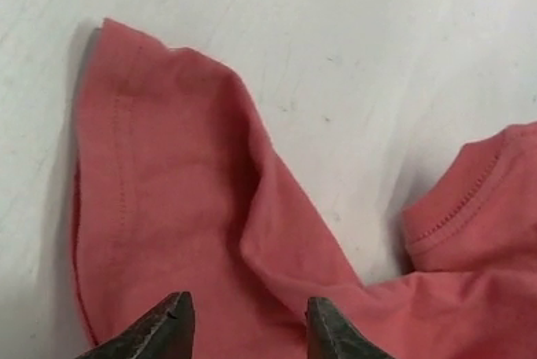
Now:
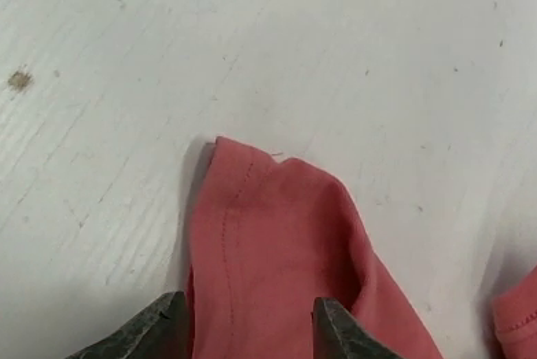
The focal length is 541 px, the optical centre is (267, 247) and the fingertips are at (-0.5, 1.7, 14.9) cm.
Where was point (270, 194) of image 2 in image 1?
[164, 84]
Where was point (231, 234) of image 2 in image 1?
[122, 122]
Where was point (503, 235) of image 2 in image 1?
[411, 151]
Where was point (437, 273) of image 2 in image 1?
[346, 183]
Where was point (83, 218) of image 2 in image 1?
out of view
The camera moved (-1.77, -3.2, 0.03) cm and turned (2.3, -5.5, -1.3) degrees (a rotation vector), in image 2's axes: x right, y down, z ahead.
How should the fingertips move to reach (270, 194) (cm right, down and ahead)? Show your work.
Match in image 1: (164, 84)
Lens distortion: small
Without the rotation = (164, 84) rotated by (-2.3, 5.5, 1.3) degrees = (221, 108)
Disparity in y = 108 - 194 = -86 px
Pixels from centre = 108 - 247 = -139 px
Depth = (focal length * move down - pixels from centre * move ahead) / disparity = (541 * (-3.2) - (-139) * 0.03) / (-86) = (-1731.2 - (-4.17)) / (-86) = -1727.03 / (-86) = 20.1 cm
Right of the camera = (x - centre x) * depth / focal length = (270 - 267) * 20.1 / 541 = 0.1 cm
Down from the camera = (y - centre y) * depth / focal length = (194 - 247) * 20.1 / 541 = -2.0 cm
Offset = (right, down, depth) - fingertips = (0.1, -2.0, 20.1) - (-0.5, 1.7, 14.9) = (0.6, -3.7, 5.2) cm
Between the fingers? no
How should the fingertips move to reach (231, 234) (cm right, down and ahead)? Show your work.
Match in image 1: (122, 122)
Lens distortion: small
Without the rotation = (122, 122) rotated by (-2.3, 5.5, 1.3) degrees = (180, 144)
Disparity in y = 144 - 234 = -90 px
Pixels from centre = 144 - 247 = -103 px
Depth = (focal length * move down - pixels from centre * move ahead) / disparity = (541 * (-3.2) - (-103) * 0.03) / (-90) = (-1731.2 - (-3.09)) / (-90) = -1728.11 / (-90) = 19.2 cm
Right of the camera = (x - centre x) * depth / focal length = (231 - 267) * 19.2 / 541 = -1.3 cm
Down from the camera = (y - centre y) * depth / focal length = (234 - 247) * 19.2 / 541 = -0.5 cm
Offset = (right, down, depth) - fingertips = (-1.3, -0.5, 19.2) - (-0.5, 1.7, 14.9) = (-0.8, -2.2, 4.3) cm
Between the fingers? no
